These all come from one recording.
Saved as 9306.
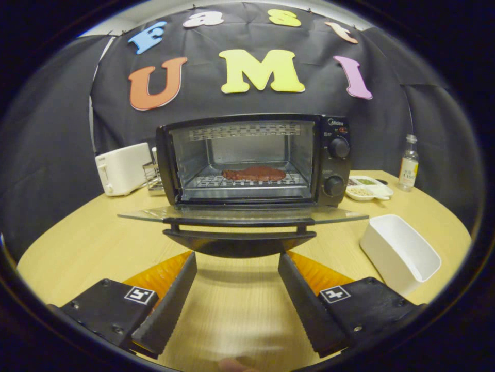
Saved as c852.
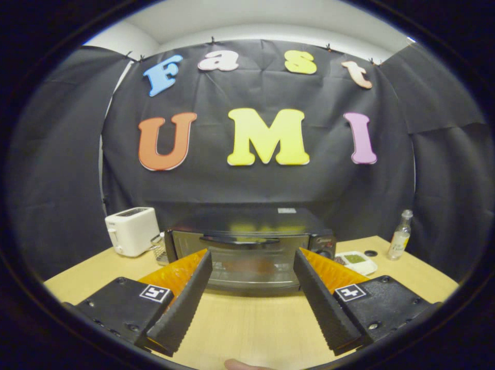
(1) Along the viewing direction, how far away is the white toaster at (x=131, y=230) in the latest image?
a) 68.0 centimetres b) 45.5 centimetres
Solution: b
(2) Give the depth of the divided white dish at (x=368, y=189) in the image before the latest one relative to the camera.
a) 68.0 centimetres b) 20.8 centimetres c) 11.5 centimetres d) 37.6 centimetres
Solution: d
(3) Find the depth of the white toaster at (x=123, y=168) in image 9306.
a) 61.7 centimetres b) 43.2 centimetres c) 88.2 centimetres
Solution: b
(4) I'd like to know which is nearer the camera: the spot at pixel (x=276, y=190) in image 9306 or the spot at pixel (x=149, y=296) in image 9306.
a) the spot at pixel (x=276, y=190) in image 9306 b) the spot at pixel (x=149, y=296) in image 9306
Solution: b
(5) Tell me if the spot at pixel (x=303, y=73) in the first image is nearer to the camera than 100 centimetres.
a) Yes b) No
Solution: a
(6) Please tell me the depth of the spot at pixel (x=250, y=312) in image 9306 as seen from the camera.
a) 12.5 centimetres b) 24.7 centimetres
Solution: a
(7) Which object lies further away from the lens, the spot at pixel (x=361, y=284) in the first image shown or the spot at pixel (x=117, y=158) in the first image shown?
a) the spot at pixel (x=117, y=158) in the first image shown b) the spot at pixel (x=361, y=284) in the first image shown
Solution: a
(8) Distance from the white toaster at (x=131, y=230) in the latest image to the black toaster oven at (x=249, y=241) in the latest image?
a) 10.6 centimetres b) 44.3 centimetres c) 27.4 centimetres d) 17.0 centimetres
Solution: b
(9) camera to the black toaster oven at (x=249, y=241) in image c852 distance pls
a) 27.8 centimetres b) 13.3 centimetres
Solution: a
